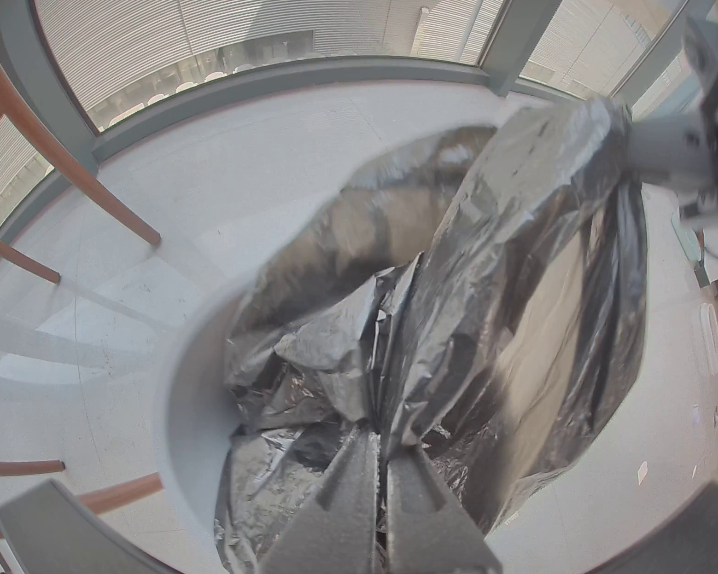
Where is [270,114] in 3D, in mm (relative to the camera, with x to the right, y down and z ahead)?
(-240, -457, 541)

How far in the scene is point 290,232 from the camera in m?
0.43

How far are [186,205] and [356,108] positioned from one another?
502 mm

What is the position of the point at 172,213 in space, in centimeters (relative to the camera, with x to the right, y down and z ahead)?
(-38.9, -15.7, 42.0)

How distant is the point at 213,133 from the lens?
1.651ft

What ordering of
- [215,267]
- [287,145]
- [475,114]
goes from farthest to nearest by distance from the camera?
[475,114] → [287,145] → [215,267]

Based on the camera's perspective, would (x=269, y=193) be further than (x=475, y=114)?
No

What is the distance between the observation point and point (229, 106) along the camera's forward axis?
1.777 ft

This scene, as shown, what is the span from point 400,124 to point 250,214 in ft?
1.52

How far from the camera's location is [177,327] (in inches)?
13.87

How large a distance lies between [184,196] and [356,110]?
486 millimetres

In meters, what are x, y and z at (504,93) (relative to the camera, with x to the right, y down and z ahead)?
(0.564, -0.786, 0.695)

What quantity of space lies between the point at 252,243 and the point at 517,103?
116.1 centimetres

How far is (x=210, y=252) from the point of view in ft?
1.32

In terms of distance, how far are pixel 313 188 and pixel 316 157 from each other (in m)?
0.09

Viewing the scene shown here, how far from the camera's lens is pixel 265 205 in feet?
1.46

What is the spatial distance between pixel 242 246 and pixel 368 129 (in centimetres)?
42.8

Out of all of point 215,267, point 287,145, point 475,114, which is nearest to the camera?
point 215,267

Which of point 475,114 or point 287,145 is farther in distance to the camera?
point 475,114

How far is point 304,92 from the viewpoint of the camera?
0.59m

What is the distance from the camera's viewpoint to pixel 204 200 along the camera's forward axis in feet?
1.43

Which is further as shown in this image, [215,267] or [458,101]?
[458,101]

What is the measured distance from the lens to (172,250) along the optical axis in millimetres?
395
